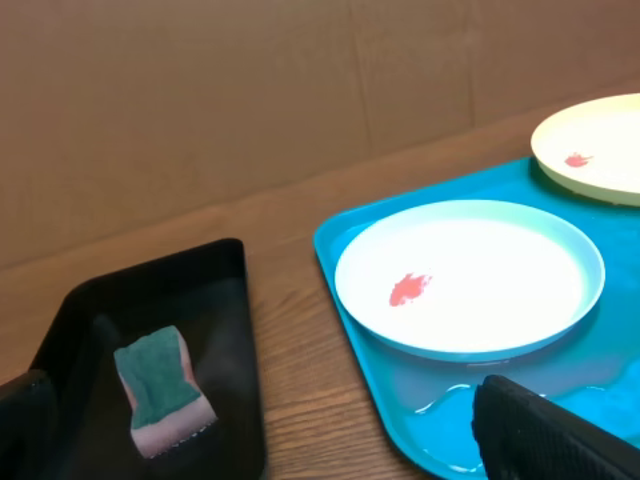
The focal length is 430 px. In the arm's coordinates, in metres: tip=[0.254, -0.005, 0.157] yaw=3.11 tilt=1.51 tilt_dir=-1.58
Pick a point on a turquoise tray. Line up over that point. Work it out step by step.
Turquoise tray: at (612, 372)
Where the gripper would land: below the picture
Offset right in the picture ~ 0.163 m
Offset up in the picture ~ 0.109 m
Picture right, in the arm's axes = (cos(yaw), sin(yaw)) = (cos(3.11), sin(3.11)) = (-1.000, 0.032)
Picture up, in the arm's axes = (-sin(yaw), cos(yaw)) = (-0.032, -1.000)
Move = offset right * picture right + offset up * picture up = 0.163 * (-1.000, 0.032) + 0.109 * (-0.032, -1.000) = (-0.166, -0.104) m
Goal = tip + move = (0.254, -0.005) + (-0.166, -0.104) = (0.088, -0.109) m
Length of the move = sqrt((-0.166)**2 + (-0.104)**2) = 0.196 m
Lined up before moving (within 0.02 m)? 0.196 >= 0.02, so no
